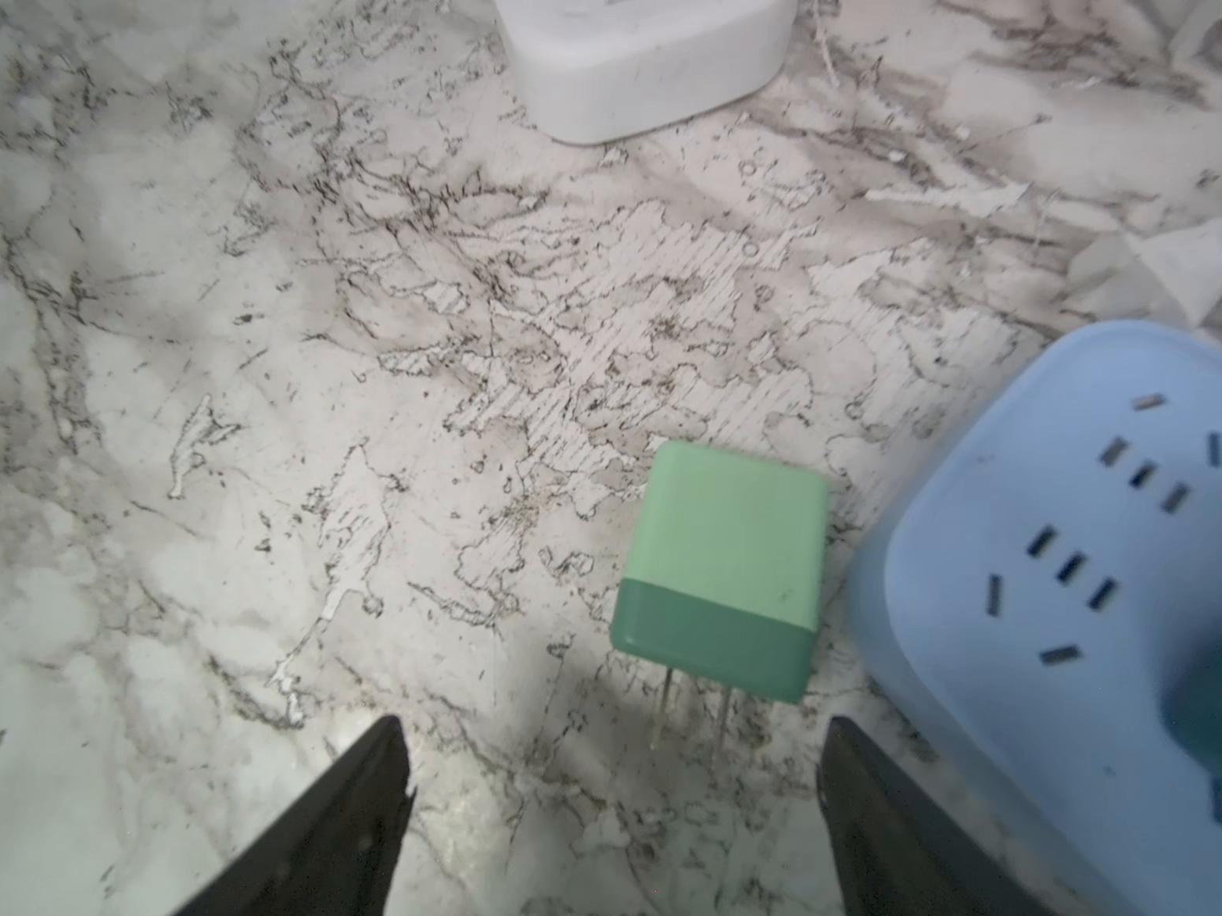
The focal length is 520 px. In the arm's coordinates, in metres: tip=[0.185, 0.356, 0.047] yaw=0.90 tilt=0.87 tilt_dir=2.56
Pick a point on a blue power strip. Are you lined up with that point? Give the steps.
Blue power strip: pixel (1067, 528)
Spot straight below the gripper: (639, 739)
Offset right in the picture ~ 0.087 m
Offset up in the picture ~ 0.038 m
Picture right, in the arm's axes = (cos(yaw), sin(yaw)) = (cos(0.90), sin(0.90)) = (0.622, 0.783)
Picture up, in the arm's axes = (-sin(yaw), cos(yaw)) = (-0.783, 0.622)
Move = offset right * picture right + offset up * picture up = 0.087 * (0.622, 0.783) + 0.038 * (-0.783, 0.622) = (0.024, 0.092) m
New position = tip + move = (0.185, 0.356) + (0.024, 0.092) = (0.209, 0.448) m
Length of the move = sqrt(0.024**2 + 0.092**2) = 0.095 m
Lined up (within 0.02 m)? 0.095 >= 0.02, so no
